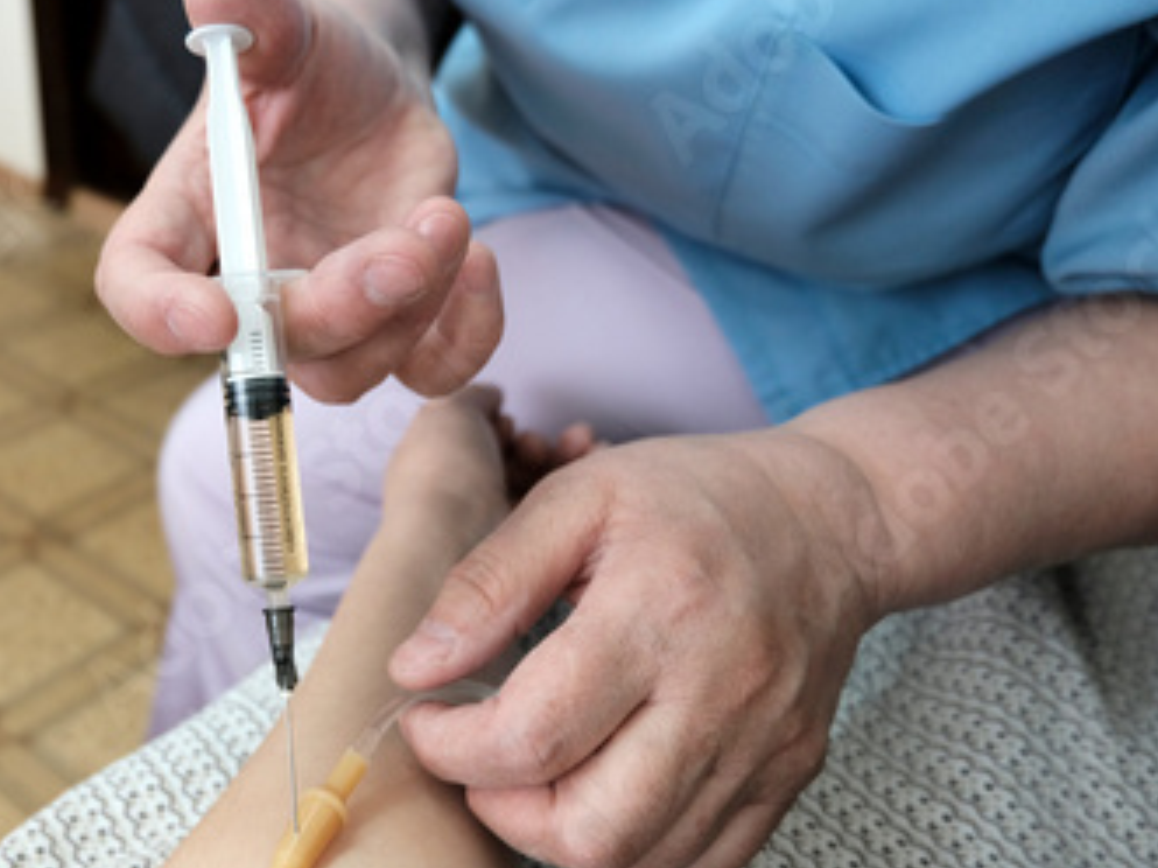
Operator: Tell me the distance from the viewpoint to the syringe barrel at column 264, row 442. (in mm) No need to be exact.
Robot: 384 mm
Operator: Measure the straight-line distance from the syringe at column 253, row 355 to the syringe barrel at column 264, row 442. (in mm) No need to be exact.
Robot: 20 mm
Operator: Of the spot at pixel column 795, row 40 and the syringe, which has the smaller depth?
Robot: the syringe
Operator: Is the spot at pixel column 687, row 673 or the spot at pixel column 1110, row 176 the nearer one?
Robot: the spot at pixel column 687, row 673
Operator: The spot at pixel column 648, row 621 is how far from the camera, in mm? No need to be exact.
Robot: 388 mm
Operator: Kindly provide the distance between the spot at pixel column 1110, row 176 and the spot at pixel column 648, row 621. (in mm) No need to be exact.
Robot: 183 mm
